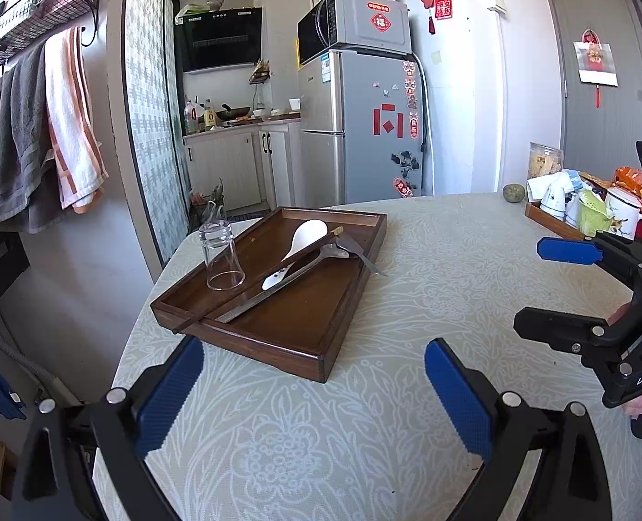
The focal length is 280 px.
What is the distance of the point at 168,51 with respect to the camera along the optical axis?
1.430 metres

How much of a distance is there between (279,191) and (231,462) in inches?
64.82

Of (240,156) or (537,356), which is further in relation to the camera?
(240,156)

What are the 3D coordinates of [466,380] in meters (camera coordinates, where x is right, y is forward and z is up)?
(0.048, 0.077, -0.039)

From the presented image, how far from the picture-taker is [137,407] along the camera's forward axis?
0.059m

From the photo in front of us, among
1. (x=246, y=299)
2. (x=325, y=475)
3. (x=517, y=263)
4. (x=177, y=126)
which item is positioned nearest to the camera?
(x=325, y=475)

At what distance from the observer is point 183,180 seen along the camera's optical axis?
1707mm

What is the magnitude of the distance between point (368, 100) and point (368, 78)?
0.271 ft

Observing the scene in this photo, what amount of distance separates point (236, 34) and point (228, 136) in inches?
41.71

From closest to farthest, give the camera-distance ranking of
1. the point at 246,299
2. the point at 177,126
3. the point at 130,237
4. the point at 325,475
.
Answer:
the point at 325,475 → the point at 246,299 → the point at 130,237 → the point at 177,126

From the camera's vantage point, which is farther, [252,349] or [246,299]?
[246,299]

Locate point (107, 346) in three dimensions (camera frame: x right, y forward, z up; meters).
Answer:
(-0.684, 0.674, -0.281)

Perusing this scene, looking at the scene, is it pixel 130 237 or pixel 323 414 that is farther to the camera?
pixel 130 237

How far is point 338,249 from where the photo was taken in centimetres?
31.2

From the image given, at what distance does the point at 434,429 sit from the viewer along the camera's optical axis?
14.6cm

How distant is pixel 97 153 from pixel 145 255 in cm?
31.6

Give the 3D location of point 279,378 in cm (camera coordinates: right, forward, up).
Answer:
(-3.1, 19.6, -8.9)

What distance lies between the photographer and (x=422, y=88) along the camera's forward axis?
2.943 feet

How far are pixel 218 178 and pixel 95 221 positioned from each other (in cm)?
159.3

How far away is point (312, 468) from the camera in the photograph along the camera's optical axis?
0.132m

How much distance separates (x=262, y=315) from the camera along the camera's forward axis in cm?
25.1

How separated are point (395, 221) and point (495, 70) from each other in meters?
0.884

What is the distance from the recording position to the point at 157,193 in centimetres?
100.4
